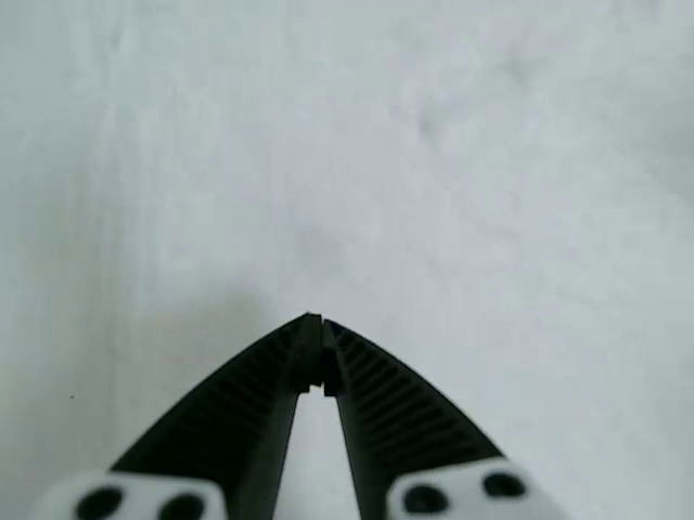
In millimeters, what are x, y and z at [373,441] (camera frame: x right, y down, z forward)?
(5, 33, 90)

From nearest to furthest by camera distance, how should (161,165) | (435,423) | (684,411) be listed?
(435,423) < (684,411) < (161,165)

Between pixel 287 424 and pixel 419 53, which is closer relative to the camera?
pixel 287 424

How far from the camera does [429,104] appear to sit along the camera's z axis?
18.3cm

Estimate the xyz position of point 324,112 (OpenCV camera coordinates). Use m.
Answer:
(-0.009, -0.056, 0.187)

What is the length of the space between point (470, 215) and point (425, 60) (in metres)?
0.063

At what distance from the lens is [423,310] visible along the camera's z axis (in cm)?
17.0

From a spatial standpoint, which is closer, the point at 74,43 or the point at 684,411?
the point at 684,411

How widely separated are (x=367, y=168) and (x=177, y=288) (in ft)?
0.272

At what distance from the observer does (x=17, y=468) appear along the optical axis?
0.175 meters

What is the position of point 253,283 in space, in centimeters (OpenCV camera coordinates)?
(-3.4, 0.9, 17.8)

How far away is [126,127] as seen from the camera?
0.195 m

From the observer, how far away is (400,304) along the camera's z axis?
6.72 inches

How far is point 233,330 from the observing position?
0.575ft

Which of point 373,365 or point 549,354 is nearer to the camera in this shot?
point 373,365

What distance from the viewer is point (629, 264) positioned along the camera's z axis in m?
0.166

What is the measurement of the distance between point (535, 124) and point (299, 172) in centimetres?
8.7

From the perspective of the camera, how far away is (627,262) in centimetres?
16.6

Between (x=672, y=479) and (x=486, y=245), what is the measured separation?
9.3 cm

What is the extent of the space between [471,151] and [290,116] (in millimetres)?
70

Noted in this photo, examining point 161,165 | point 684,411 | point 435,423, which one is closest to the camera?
point 435,423

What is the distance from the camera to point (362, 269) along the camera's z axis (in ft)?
0.572

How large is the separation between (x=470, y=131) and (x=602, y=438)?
0.113 metres
